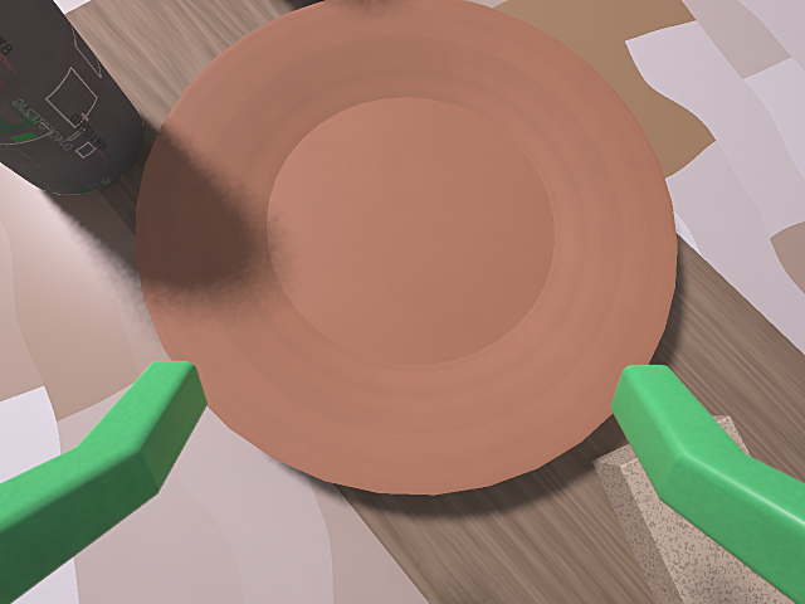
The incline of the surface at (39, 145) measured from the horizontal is 90 degrees.
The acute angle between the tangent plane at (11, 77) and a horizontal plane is 90 degrees.
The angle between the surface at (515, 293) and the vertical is 90 degrees.
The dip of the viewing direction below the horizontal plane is 75 degrees.
